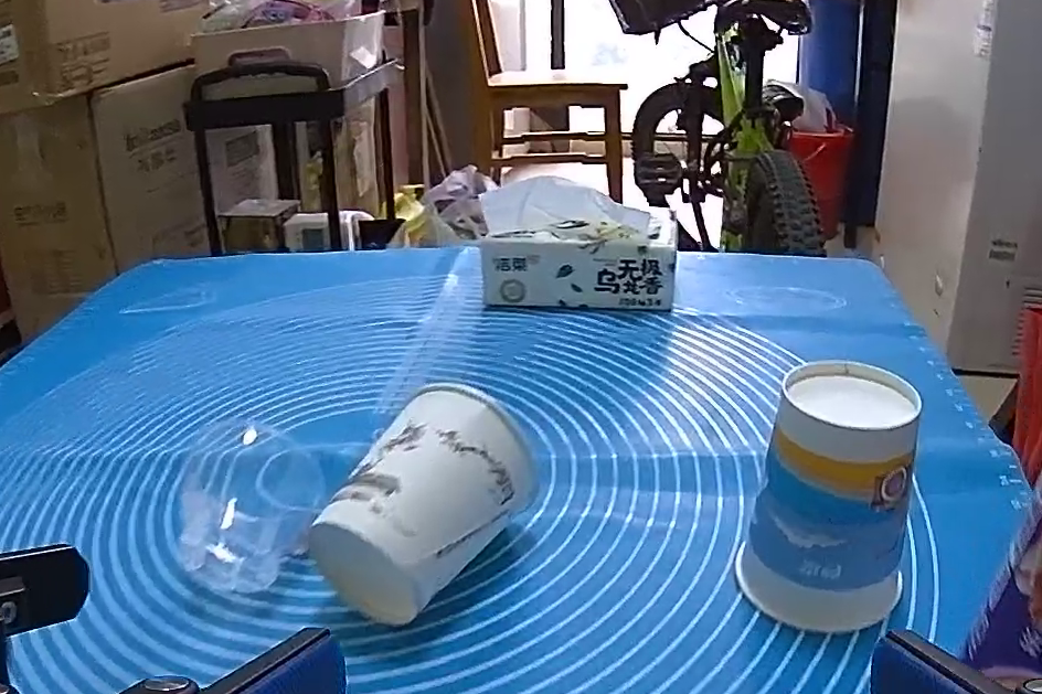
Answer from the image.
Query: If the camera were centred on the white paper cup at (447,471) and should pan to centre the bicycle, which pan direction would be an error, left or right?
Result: left
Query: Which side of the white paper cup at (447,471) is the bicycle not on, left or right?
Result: left
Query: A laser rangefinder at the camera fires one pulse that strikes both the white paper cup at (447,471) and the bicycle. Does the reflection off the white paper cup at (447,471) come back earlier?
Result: yes
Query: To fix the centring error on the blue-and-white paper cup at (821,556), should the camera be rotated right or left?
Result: right
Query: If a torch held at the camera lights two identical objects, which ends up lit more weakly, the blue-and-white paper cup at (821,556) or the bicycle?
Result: the bicycle
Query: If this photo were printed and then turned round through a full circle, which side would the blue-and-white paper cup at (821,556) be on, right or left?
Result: right
